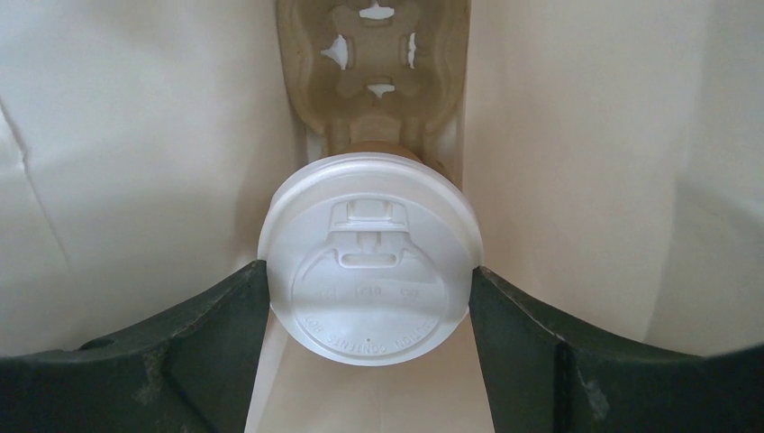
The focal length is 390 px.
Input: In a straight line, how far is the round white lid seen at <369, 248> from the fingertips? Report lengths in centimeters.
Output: 2.0
